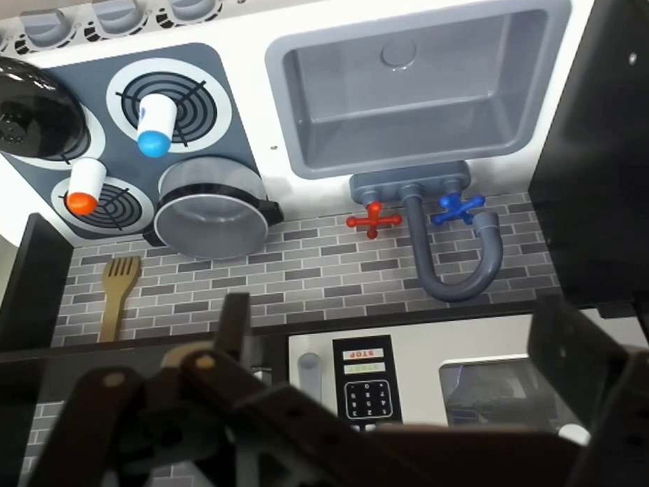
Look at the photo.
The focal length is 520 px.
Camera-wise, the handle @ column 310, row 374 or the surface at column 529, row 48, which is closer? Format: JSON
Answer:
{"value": "handle @ column 310, row 374"}
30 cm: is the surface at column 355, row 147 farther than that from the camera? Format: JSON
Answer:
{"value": true}
